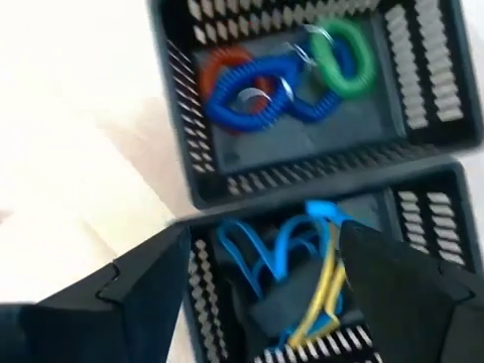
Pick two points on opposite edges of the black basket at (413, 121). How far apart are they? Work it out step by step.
Physical size: about 15.5 cm
Edge pixels: (170, 105), (467, 47)
Apparent size = sqrt((467 - 170)^2 + (105 - 47)^2) = 303 px
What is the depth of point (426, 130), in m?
0.199
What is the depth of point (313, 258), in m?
0.177
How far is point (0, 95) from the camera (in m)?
0.212
